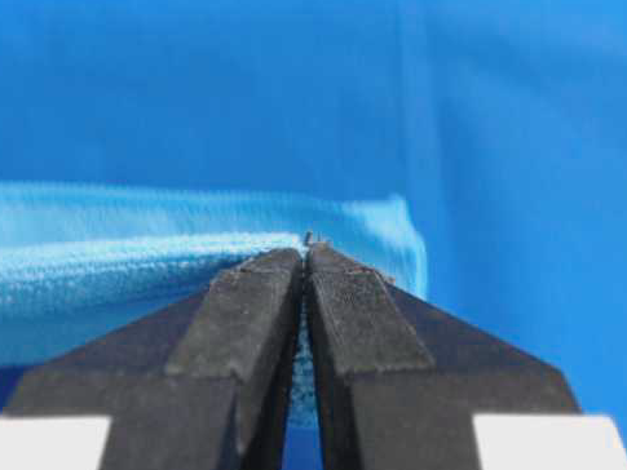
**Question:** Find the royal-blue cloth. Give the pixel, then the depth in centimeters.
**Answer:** 547,125, 24.1 cm

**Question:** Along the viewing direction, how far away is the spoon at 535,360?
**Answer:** Not visible

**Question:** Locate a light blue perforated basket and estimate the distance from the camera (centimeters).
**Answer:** Not in the image

